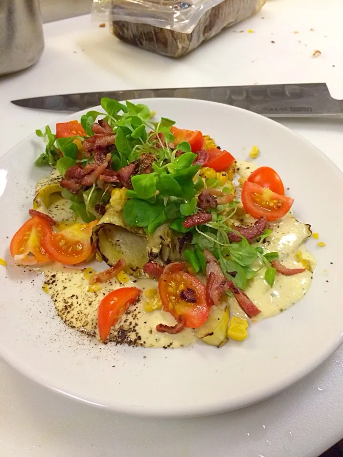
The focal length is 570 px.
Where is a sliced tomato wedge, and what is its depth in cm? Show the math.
Location: (175, 295)
Opposite edges: (166, 266), (201, 324)
Apparent size = √((201 - 166)² + (324 - 266)²) = 68 px
Physical size ≈ 4.4 cm
Distance from the camera = focal length × physical size / apparent size = 570 × 4.4 / 68 = 36.9 cm
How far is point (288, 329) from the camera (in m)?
0.347
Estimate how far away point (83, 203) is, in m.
0.429
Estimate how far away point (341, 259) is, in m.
0.374
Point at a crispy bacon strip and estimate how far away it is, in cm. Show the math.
Location: (214, 279)
Opposite edges: (211, 252), (216, 304)
Apparent size = √((216 - 211)² + (304 - 252)²) = 52 px
Physical size ≈ 3.3 cm
Distance from the camera = focal length × physical size / apparent size = 570 × 3.3 / 52 = 36.2 cm
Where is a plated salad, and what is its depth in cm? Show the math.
Location: (160, 233)
Opposite edges: (36, 188), (307, 288)
Apparent size = √((307 - 36)² + (288 - 188)²) = 289 px
Physical size ≈ 19.8 cm
Distance from the camera = focal length × physical size / apparent size = 570 × 19.8 / 289 = 39.1 cm
